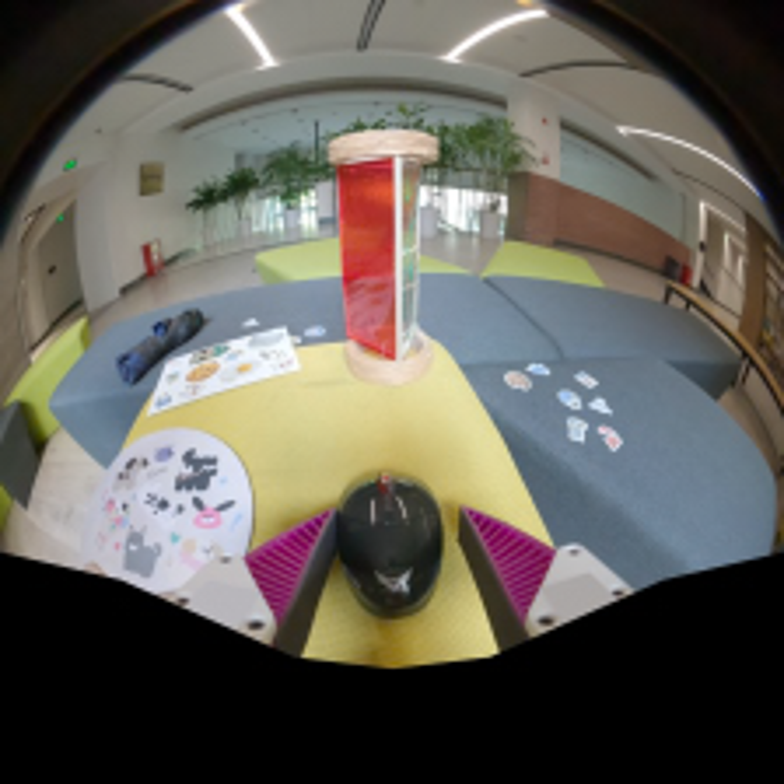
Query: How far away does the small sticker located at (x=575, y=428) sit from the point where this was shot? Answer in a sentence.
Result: The z-distance from the camera to the small sticker located at (x=575, y=428) is 0.335 meters.
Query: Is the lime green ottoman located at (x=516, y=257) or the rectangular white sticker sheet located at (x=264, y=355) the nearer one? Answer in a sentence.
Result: Of the two, the lime green ottoman located at (x=516, y=257) and the rectangular white sticker sheet located at (x=264, y=355), the one nearest the camera is the rectangular white sticker sheet.
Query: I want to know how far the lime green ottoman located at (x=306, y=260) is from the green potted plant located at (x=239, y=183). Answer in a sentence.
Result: The direct distance between the lime green ottoman located at (x=306, y=260) and the green potted plant located at (x=239, y=183) works out to 5.468 meters.
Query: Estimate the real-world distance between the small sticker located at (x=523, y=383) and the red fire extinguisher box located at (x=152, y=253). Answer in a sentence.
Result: A string stretched from the small sticker located at (x=523, y=383) to the red fire extinguisher box located at (x=152, y=253) would measure 5.512 meters.
